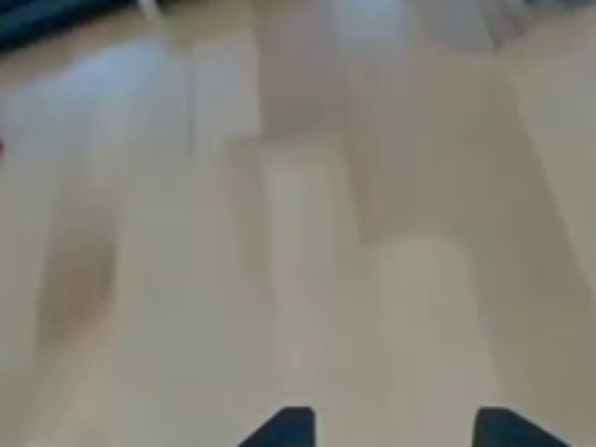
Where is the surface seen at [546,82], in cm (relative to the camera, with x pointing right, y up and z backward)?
(13.4, 7.5, -47.5)

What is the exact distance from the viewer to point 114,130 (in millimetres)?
586

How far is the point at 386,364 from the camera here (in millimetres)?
391

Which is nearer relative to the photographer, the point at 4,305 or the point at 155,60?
the point at 4,305

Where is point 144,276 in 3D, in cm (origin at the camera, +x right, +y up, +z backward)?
(-8.4, -3.0, -48.3)

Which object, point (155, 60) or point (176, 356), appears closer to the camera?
point (176, 356)

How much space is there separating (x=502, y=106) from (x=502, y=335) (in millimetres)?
148

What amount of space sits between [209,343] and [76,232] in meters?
0.14

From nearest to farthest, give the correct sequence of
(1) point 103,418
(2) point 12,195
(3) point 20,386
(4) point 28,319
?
(1) point 103,418
(3) point 20,386
(4) point 28,319
(2) point 12,195

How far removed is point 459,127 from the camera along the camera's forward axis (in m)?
0.47

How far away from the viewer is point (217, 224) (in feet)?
1.61

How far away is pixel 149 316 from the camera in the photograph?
461 mm

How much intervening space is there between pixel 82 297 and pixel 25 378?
5.5 centimetres

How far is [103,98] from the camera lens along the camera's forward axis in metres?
0.61

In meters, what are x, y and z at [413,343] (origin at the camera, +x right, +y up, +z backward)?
(0.053, -0.055, -0.393)

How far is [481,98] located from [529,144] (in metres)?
0.05

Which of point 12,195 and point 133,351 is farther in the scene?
point 12,195

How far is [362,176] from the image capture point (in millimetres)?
476

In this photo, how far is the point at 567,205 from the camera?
0.41 metres

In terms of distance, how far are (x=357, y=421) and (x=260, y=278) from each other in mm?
105

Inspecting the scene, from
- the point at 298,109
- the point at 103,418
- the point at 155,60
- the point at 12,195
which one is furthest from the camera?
the point at 155,60

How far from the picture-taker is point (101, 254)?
0.51 m

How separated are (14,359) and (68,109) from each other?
211mm
